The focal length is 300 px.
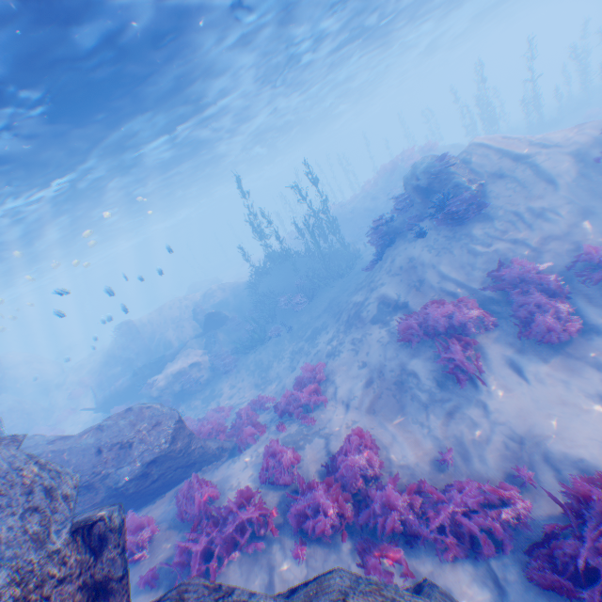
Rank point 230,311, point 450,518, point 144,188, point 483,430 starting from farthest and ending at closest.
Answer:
1. point 144,188
2. point 230,311
3. point 483,430
4. point 450,518

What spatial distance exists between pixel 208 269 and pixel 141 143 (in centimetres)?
5999

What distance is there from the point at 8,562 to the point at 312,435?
6.55 metres

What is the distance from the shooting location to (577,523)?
4.69 m

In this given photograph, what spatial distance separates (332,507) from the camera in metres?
6.21

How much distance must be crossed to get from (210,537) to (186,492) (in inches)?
60.5

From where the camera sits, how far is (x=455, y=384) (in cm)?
796

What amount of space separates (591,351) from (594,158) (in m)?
6.52

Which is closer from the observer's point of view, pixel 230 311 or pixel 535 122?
pixel 230 311

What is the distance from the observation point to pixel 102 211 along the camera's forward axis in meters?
26.9

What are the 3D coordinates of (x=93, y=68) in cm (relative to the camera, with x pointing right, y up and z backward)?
(-691, 776, -1003)

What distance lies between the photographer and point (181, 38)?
1092cm

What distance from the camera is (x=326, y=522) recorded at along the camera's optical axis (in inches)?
235

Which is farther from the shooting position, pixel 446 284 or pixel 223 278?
pixel 223 278

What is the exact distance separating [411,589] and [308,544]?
217 centimetres

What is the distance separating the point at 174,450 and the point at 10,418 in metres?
20.5

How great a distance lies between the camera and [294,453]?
7.79m

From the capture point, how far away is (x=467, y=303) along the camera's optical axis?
30.1 feet

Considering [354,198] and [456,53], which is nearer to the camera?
[354,198]

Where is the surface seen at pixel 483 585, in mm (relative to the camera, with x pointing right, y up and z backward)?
(2872, -4490, -4750)

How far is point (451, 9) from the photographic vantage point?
25.5 metres

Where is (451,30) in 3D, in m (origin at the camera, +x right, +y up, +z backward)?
(16.52, 29.59, -32.94)

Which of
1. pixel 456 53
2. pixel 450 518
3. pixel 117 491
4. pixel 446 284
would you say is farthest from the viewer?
pixel 456 53
